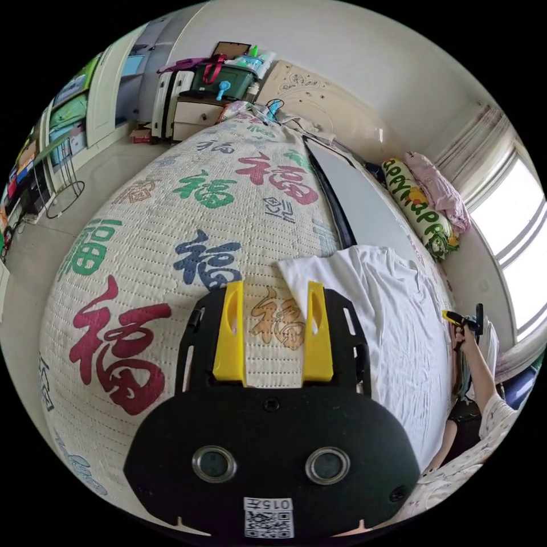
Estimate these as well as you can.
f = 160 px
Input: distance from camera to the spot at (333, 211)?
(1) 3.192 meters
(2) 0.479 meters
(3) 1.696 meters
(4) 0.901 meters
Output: (2)
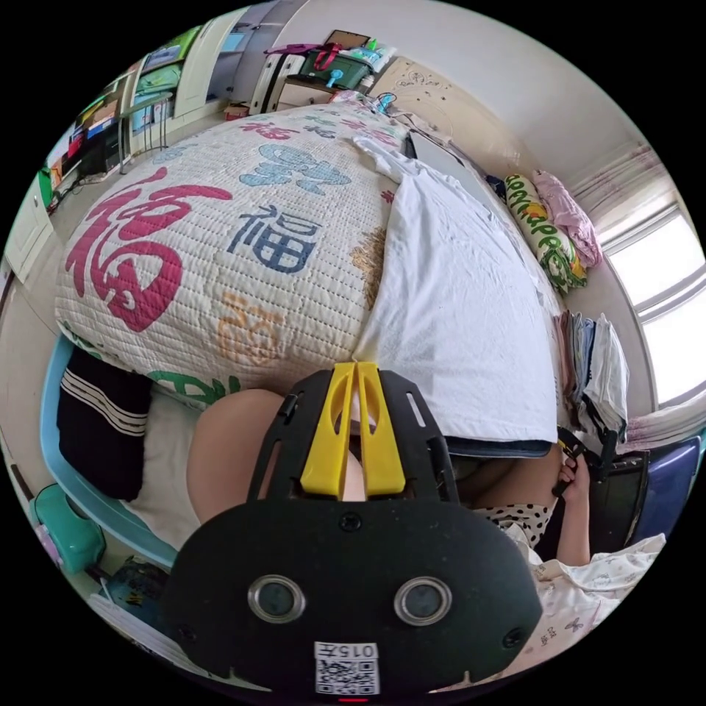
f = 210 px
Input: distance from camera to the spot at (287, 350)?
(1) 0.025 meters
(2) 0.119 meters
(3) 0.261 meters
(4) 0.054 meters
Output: (3)
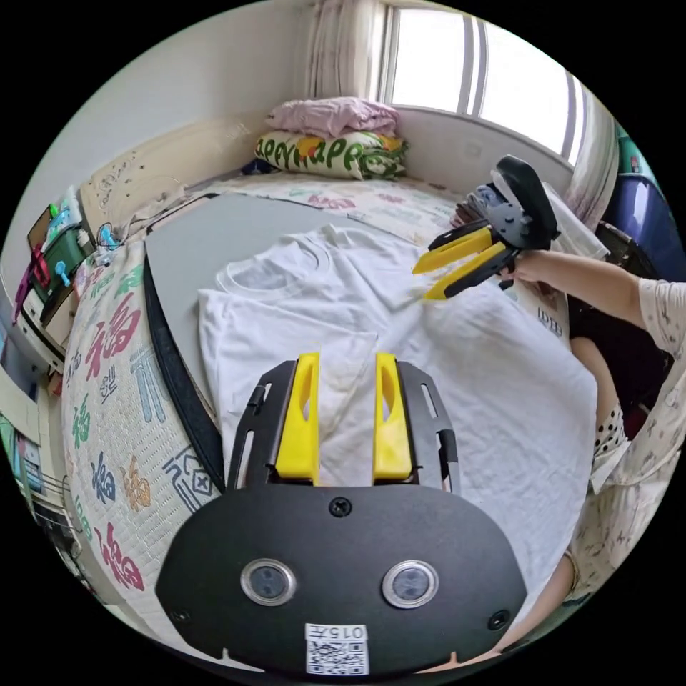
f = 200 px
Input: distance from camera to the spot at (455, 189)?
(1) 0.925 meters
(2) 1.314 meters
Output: (2)
